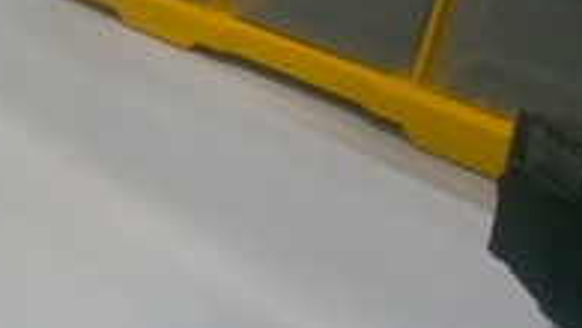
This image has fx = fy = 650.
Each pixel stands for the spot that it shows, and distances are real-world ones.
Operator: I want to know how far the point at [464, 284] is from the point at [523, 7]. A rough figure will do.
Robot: I get 5 inches.
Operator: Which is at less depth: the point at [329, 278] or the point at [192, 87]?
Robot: The nearer one is the point at [329, 278].
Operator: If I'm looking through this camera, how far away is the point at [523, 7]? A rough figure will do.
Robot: It's about 12 inches away.
